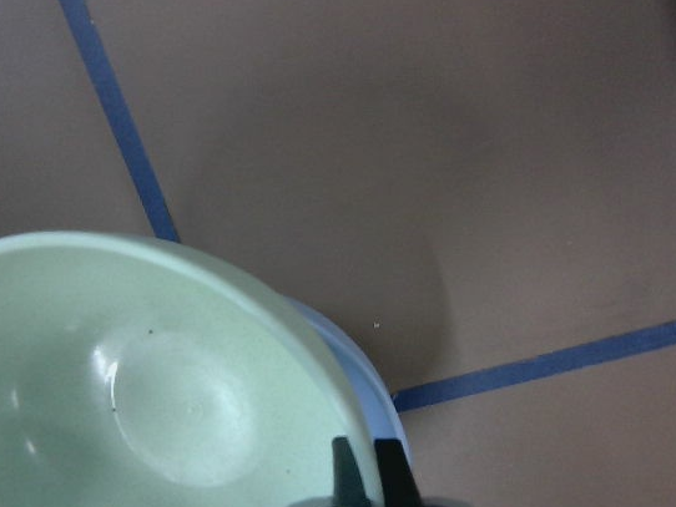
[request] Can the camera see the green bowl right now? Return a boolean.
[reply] True
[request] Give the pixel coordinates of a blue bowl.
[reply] [362, 373]
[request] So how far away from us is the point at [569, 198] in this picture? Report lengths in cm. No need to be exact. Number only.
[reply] 22
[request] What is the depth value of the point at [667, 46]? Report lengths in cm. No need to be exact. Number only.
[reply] 20
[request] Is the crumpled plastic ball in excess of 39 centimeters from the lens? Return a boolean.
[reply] Not in frame
